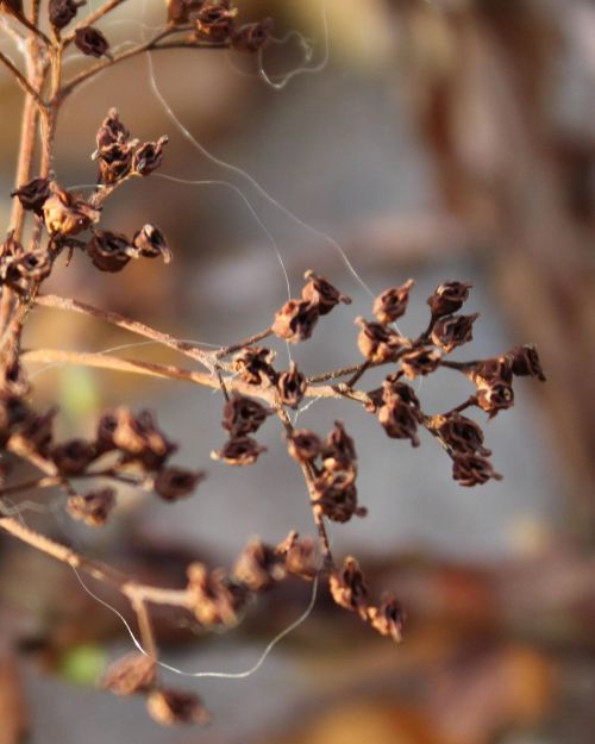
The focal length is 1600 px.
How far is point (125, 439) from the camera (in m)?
0.107
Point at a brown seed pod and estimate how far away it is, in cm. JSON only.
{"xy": [239, 451], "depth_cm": 10.5}
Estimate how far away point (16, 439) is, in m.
0.100
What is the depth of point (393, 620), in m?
0.109
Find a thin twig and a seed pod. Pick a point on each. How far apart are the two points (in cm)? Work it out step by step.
Thin twig: at (125, 325), depth ≈ 10.7 cm
Seed pod: at (215, 595), depth ≈ 10.5 cm
Difference across the image ≈ 1.9 cm
Depth difference = 10.7 - 10.5 = 0.2 cm
Total distance = √(difference across the image² + depth difference²) = √(1.9² + 0.2²) = 1.9 cm
